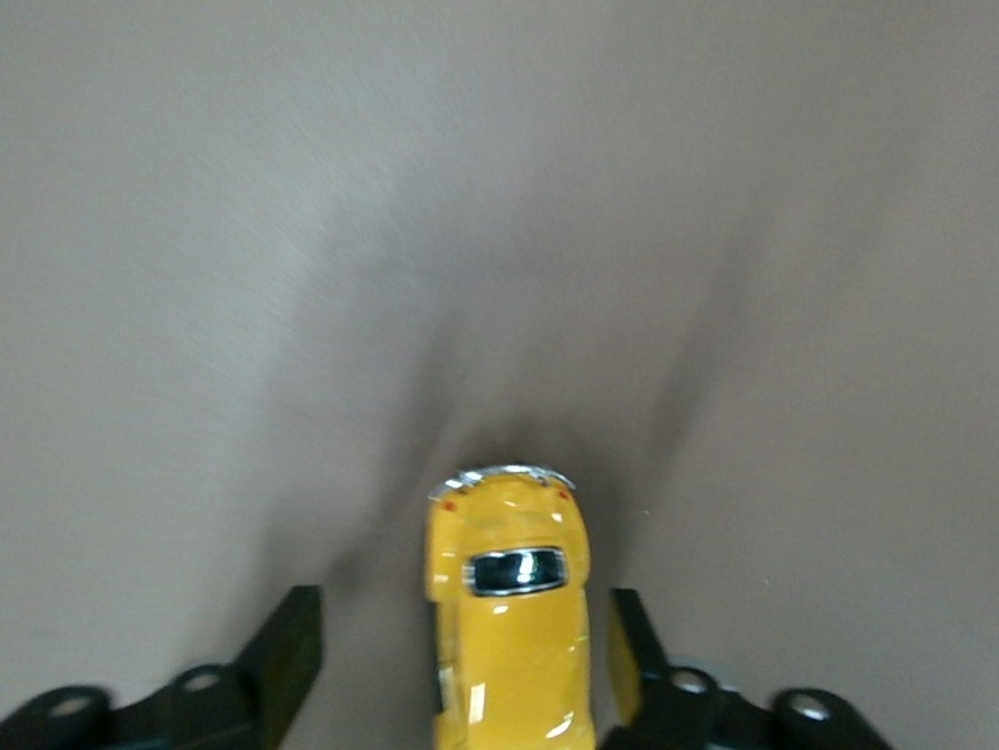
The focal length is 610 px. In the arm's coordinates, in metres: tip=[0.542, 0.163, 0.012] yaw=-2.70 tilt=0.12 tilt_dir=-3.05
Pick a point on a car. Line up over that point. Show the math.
Car: pixel (464, 613)
Spot straight below the gripper: (466, 610)
Error right in the picture ≈ -0.002 m
Error up in the picture ≈ 0.008 m
Picture right, in the arm's axes = (cos(yaw), sin(yaw)) = (cos(-2.70), sin(-2.70)) = (-0.904, -0.427)
Picture up, in the arm's axes = (-sin(yaw), cos(yaw)) = (0.427, -0.904)
Move = error right × picture right + error up × picture up = -0.002 × (-0.904, -0.427) + 0.008 × (0.427, -0.904) = (0.005, -0.006) m
New position = tip + move = (0.542, 0.163) + (0.005, -0.006) = (0.547, 0.157) m
Distance to move = √(0.005² + (-0.006)²) = 0.008 m
Lined up to begin with (within 0.02 m)? 0.008 < 0.02, so yes
